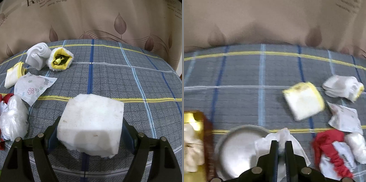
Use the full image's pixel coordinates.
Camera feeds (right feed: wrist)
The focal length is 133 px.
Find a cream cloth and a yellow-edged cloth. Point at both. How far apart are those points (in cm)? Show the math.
Cream cloth: at (185, 151), depth ≈ 17.6 cm
Yellow-edged cloth: at (303, 100), depth ≈ 27.2 cm
Gap in the image plane ≈ 23.2 cm
Depth gap = 27.2 - 17.6 = 9.6 cm
Straight-line distance = √(gap in the image plane² + depth gap²) = √(23.2² + 9.6²) = 25.1 cm
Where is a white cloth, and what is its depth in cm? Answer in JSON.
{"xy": [283, 135], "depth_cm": 14.5}
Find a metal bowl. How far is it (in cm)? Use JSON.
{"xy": [237, 149], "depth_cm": 19.0}
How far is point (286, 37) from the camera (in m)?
0.349
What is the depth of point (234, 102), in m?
0.273
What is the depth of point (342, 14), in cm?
26.5
